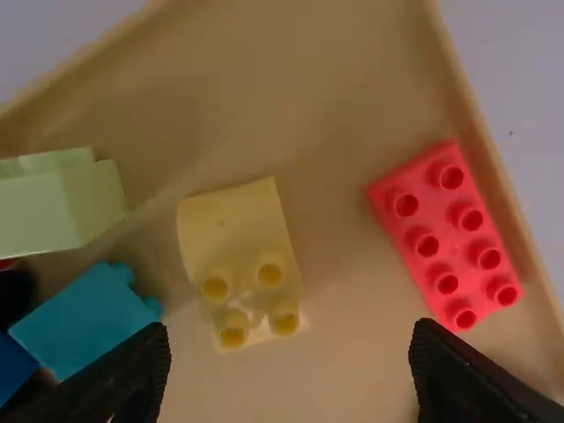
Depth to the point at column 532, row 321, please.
0.139 metres

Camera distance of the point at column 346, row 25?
0.109 metres

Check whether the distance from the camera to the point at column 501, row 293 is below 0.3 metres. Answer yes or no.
Yes

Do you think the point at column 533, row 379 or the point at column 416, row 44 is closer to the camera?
The point at column 416, row 44

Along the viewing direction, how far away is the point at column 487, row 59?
0.116 metres

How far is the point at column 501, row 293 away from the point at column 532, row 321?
0.026 metres

